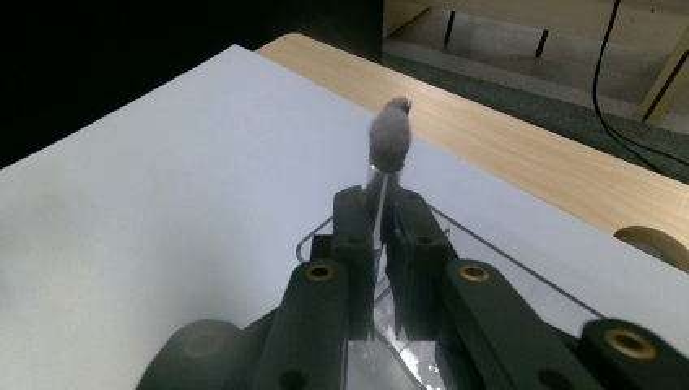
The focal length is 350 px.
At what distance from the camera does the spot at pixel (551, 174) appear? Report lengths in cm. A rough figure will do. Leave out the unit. 31
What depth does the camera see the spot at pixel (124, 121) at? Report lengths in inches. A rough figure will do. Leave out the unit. 17
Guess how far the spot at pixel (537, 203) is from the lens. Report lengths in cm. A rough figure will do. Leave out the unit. 27
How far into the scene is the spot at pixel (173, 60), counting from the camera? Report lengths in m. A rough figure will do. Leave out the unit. 0.78
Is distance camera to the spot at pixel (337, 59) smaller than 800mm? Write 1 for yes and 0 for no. 1
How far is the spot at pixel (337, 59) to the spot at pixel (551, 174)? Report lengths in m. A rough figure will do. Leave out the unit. 0.32
